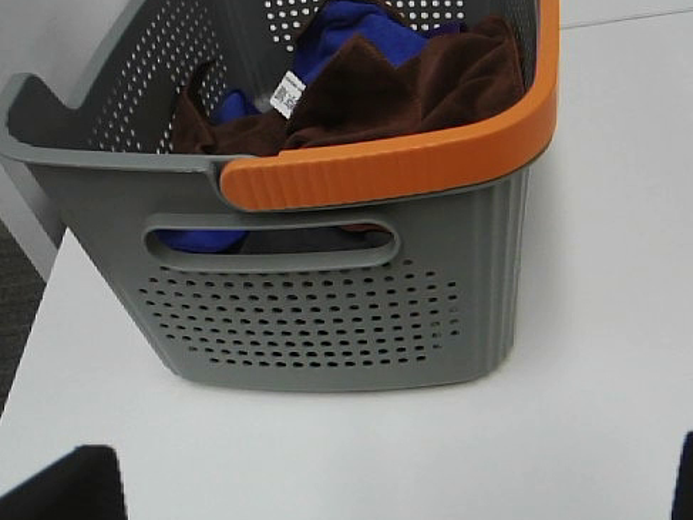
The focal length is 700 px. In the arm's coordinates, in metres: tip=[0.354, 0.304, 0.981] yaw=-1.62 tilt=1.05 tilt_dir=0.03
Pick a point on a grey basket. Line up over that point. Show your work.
Grey basket: pixel (329, 314)
Going straight down, the gripper lands: below the picture
Offset right in the picture ≈ -0.053 m
Offset up in the picture ≈ 0.177 m
Picture right, in the arm's axes = (cos(yaw), sin(yaw)) = (cos(-1.62), sin(-1.62)) = (-0.049, -0.999)
Picture up, in the arm's axes = (-sin(yaw), cos(yaw)) = (0.999, -0.049)
Move = offset right · picture right + offset up · picture up = -0.053 · (-0.049, -0.999) + 0.177 · (0.999, -0.049) = (0.179, 0.044) m
Target = tip + move = (0.354, 0.304) + (0.179, 0.044) = (0.533, 0.348) m
Length of the move = √(0.179² + 0.044²) = 0.184 m
Lined up already (within 0.02 m)? 0.184 ≥ 0.02, so no
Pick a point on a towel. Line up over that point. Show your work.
Towel: pixel (427, 100)
Going straight down, the gripper lands: below the picture
Offset right in the picture ≈ 0.004 m
Offset up in the picture ≈ 0.365 m
Picture right, in the arm's axes = (cos(yaw), sin(yaw)) = (cos(-1.62), sin(-1.62)) = (-0.049, -0.999)
Picture up, in the arm's axes = (-sin(yaw), cos(yaw)) = (0.999, -0.049)
Move = offset right · picture right + offset up · picture up = 0.004 · (-0.049, -0.999) + 0.365 · (0.999, -0.049) = (0.364, -0.022) m
Target = tip + move = (0.354, 0.304) + (0.364, -0.022) = (0.718, 0.282) m
Length of the move = √(0.364² + (-0.022)²) = 0.365 m
Lined up already (within 0.02 m)? 0.365 ≥ 0.02, so no
